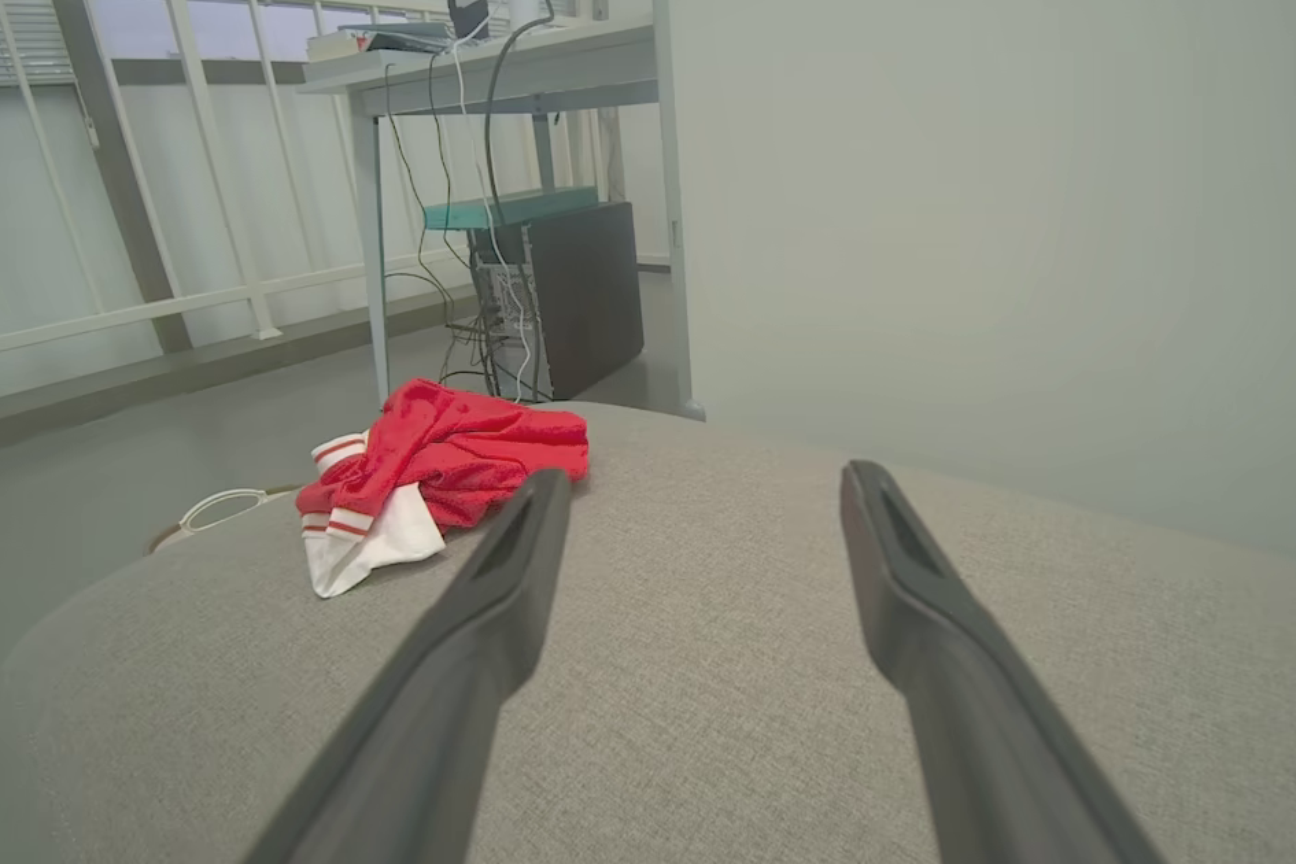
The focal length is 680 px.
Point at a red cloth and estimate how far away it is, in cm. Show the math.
Position in the image: (456, 440)
Edge pixels: (346, 458), (587, 445)
Size in pixels = sqrt((587 - 346)^2 + (458 - 445)^2) = 241 px
Actual size: about 15.2 cm
Depth = focal length * actual size / size in pixels = 680 * 15.2 / 241 = 42.9 cm
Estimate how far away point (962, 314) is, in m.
0.726
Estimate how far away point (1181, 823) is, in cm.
22.3
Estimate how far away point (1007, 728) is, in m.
0.064
